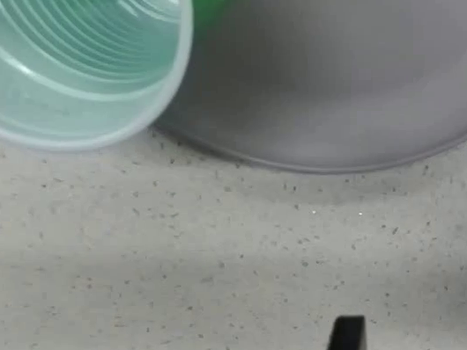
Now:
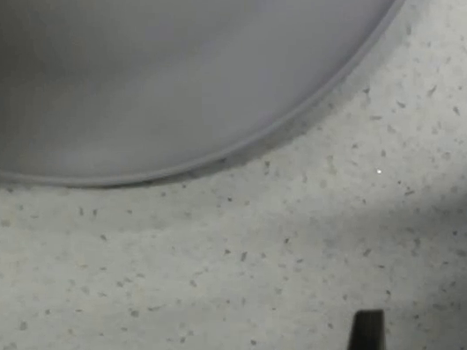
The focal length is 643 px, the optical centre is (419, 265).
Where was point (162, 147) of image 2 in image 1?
[360, 149]
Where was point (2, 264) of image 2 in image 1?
[217, 218]
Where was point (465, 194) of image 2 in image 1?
out of view
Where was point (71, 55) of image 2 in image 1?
[308, 79]
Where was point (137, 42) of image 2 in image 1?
[357, 75]
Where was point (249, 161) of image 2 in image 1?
[414, 164]
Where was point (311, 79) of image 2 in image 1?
out of view
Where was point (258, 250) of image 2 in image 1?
[406, 227]
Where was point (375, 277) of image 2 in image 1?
out of view
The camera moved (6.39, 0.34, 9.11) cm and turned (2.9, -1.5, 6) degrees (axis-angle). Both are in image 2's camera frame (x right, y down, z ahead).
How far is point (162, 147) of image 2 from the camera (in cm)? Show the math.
Match in image 1: (360, 149)
Lens distortion: small
Without the rotation = (360, 149) rotated by (-2.9, 1.5, -6) degrees = (367, 188)
Disparity in x = 367 - 162 = 205 px
Pixels from centre = 367 - 419 = -52 px
Depth = (focal length × move right - pixels from centre × move ahead) / disparity = (643 × 6.39 - (-52) × 9.11) / 205 = (4108.77 - (-473.72)) / 205 = 4582.49 / 205 = 22.4 cm
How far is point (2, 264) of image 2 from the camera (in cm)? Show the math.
Match in image 1: (217, 218)
Lens distortion: small
Without the rotation = (217, 218) rotated by (-2.9, 1.5, -6) degrees = (234, 271)
Disparity in x = 234 - 2 = 232 px
Pixels from centre = 234 - 419 = -185 px
Depth = (focal length × move right - pixels from centre × move ahead) / disparity = (643 × 6.39 - (-185) × 9.11) / 232 = (4108.77 - (-1685.35)) / 232 = 5794.12 / 232 = 25.0 cm
